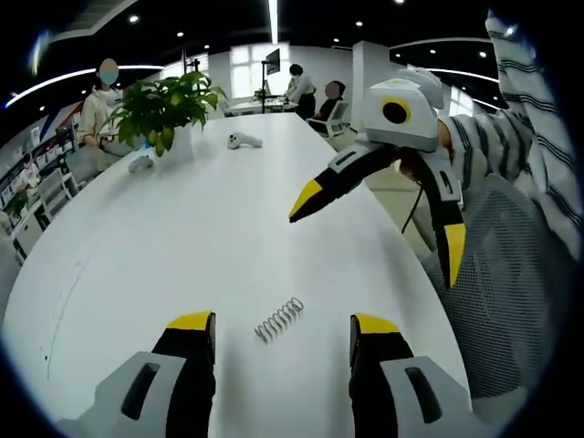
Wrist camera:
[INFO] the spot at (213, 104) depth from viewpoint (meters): 0.548
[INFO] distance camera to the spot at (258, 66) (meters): 3.746
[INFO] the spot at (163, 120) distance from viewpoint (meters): 0.409
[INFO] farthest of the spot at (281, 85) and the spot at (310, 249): spot at (281, 85)
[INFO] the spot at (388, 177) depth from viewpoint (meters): 2.335
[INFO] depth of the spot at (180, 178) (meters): 0.453
